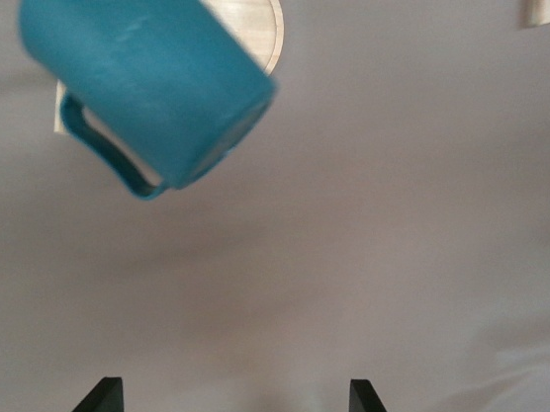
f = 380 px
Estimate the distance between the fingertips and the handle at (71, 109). Measured from the fingertips, the handle at (71, 109) is 21.7 cm away.
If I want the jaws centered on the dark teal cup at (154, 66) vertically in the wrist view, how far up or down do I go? The gripper's vertical error to the dark teal cup at (154, 66), expressed in its own frame, is 14.3 cm up.
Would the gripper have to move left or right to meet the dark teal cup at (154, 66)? Compared with the jaws, the dark teal cup at (154, 66) is off to the left.
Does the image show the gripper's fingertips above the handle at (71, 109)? No.
